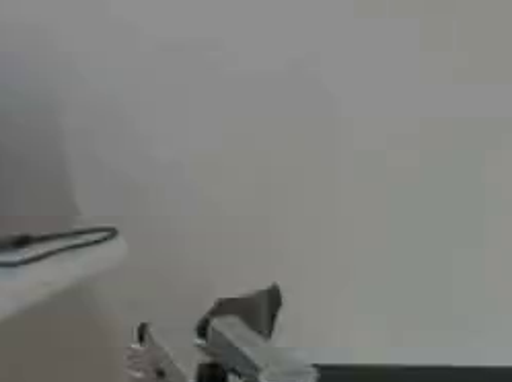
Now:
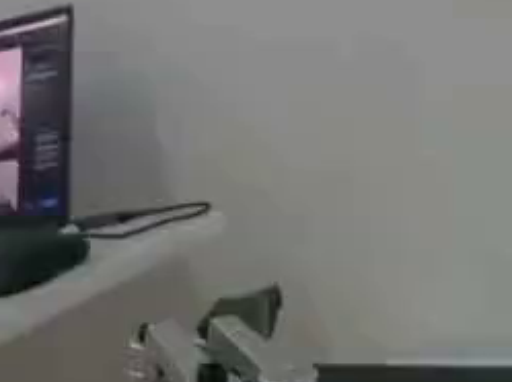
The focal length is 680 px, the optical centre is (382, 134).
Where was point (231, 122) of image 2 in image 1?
[142, 143]
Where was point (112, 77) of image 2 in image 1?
[16, 92]
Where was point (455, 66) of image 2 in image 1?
[372, 95]
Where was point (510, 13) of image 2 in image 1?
[428, 44]
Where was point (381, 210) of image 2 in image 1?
[295, 237]
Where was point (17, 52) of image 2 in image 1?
out of view
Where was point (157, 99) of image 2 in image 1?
[64, 117]
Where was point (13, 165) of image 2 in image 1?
out of view
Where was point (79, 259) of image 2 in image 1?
out of view
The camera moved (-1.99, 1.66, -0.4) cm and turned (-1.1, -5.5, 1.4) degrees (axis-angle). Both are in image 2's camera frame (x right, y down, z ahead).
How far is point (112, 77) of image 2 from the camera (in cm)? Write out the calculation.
Match in image 1: (16, 92)
Lens distortion: small
Without the rotation = (16, 92) rotated by (1.1, 5.5, -1.4) degrees = (95, 89)
Parallax in x = 95 - 112 = -17 px
Pixels from centre = 95 - 382 = -287 px
Depth = (focal length * move right - pixels from centre * move ahead) / parallax = (680 * (-1.99) - (-287) * (-0.4)) / (-17) = (-1353.2 - 114.8) / (-17) = -1468 / (-17) = 86.4 cm
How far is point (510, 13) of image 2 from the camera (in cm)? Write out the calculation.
Match in image 1: (428, 44)
Lens distortion: small
Without the rotation = (428, 44) rotated by (1.1, 5.5, -1.4) degrees = (492, 28)
Parallax in x = 492 - 510 = -18 px
Pixels from centre = 492 - 382 = 110 px
Depth = (focal length * move right - pixels from centre * move ahead) / parallax = (680 * (-1.99) - 110 * (-0.4)) / (-18) = (-1353.2 - (-44)) / (-18) = -1309.2 / (-18) = 72.7 cm
